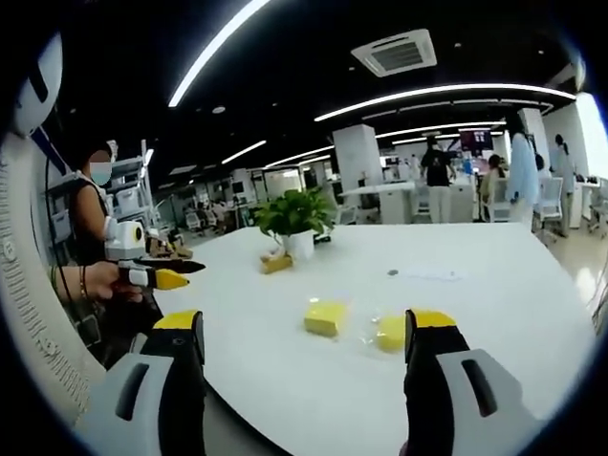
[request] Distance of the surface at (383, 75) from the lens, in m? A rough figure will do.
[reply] 2.09 meters from the camera.
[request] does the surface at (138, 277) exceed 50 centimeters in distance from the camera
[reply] no
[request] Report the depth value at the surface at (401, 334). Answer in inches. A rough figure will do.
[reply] The surface at (401, 334) sits about 13 inches away.
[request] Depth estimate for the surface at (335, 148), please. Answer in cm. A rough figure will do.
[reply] 563 centimeters, roughly.
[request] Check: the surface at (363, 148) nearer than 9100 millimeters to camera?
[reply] yes
